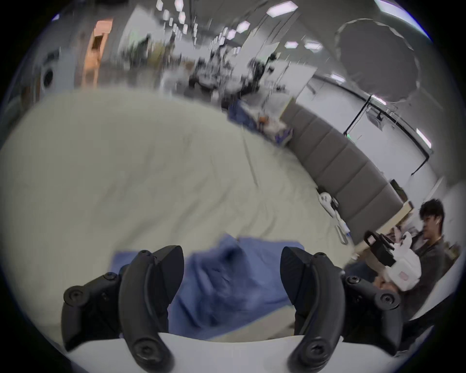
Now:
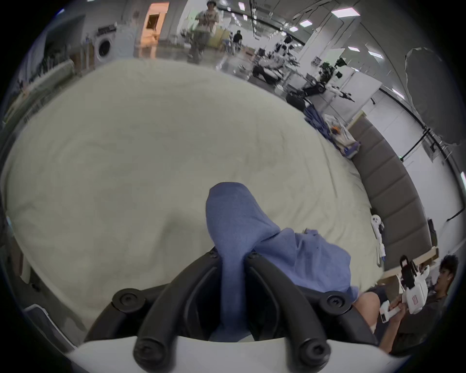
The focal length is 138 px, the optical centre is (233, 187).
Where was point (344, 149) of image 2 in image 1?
[276, 137]
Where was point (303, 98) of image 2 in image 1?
[237, 100]
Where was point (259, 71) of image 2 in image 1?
[195, 82]
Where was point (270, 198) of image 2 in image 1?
[150, 205]
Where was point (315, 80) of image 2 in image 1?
[249, 79]
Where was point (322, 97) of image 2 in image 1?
[259, 95]
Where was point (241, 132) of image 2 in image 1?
[132, 146]
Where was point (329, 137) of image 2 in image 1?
[257, 129]
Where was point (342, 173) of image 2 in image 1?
[270, 160]
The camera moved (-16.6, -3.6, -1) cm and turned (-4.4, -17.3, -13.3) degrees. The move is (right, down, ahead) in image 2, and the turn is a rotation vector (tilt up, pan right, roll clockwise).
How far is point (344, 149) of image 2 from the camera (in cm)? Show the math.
Same point in image 1: (276, 137)
Lens distortion: too large to triangulate
Depth by eye ≈ 75.8 cm
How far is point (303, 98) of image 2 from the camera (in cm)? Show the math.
Same point in image 1: (237, 100)
Lens distortion: too large to triangulate
Depth by eye ≈ 195.7 cm
